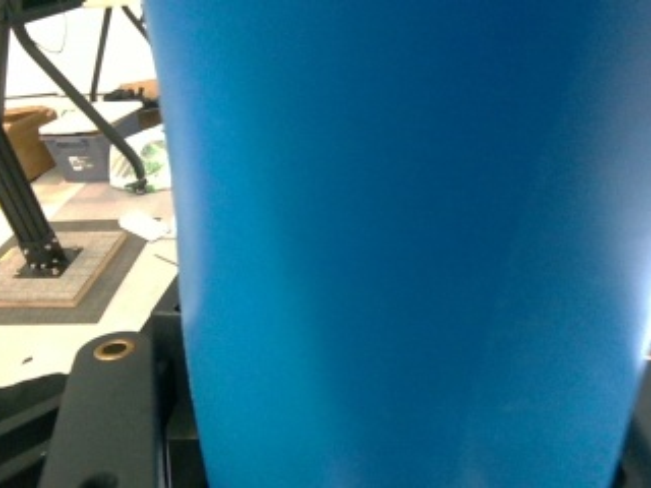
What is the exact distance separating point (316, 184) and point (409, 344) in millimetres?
21

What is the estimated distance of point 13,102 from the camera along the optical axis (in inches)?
132.12

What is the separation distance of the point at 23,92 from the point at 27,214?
102.20 inches

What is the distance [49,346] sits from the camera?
1.369 m

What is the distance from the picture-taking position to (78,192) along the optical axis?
93.34 inches

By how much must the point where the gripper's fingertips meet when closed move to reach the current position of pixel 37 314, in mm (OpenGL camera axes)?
(-1019, -239, -1389)

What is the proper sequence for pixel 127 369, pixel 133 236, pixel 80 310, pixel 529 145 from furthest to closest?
pixel 133 236 > pixel 80 310 > pixel 127 369 > pixel 529 145

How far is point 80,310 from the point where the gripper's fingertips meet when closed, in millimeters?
1650

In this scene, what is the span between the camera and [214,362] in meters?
0.062

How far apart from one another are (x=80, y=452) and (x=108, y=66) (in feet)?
13.244

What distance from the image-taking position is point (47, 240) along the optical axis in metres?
1.657

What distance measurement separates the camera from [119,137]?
7.575ft

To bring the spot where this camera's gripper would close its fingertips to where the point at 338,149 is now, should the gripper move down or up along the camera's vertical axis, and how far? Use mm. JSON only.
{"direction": "up", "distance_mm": 18}

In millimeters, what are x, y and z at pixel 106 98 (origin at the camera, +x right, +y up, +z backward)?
(-1498, 997, -2947)

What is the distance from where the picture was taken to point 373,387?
5.4 centimetres

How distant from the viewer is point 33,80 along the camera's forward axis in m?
3.445

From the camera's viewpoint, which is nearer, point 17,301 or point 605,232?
point 605,232

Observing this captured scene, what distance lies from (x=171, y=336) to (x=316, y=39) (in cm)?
6.7

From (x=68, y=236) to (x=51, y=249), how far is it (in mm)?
257

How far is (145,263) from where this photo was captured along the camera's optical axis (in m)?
1.725

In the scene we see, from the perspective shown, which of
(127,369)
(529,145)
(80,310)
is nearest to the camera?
(529,145)

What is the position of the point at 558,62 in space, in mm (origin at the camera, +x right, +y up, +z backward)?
(21, 16, -40)

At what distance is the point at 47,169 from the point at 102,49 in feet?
3.327

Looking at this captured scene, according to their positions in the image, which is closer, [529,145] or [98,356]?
[529,145]

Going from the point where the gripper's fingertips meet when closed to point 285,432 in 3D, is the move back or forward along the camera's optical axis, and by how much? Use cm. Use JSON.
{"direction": "back", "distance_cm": 5.3}

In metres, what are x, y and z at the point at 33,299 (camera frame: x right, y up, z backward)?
(-1.060, -0.203, -1.546)

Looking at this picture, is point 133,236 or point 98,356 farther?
point 133,236
